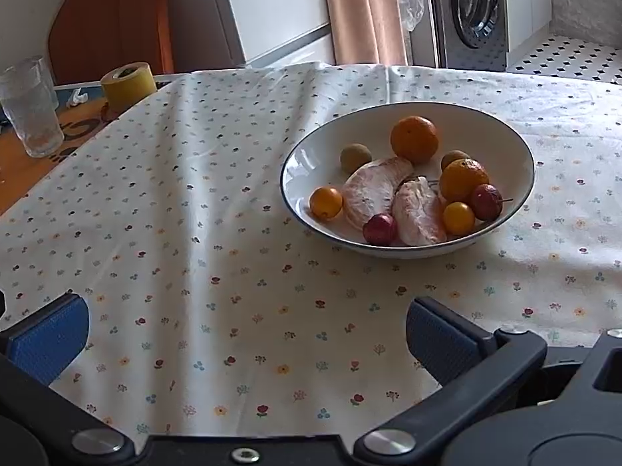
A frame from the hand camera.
Ignore everything else; how wide is the small orange at pixel (x=413, y=138), in centimetres? Digits only. -> 4.4
What distance is the white bowl from the camera at, in centimetres? Digits only. -> 38.7
Depth to the small orange at pixel (x=413, y=138), please. Use centimetres. Digits only. -> 41.2
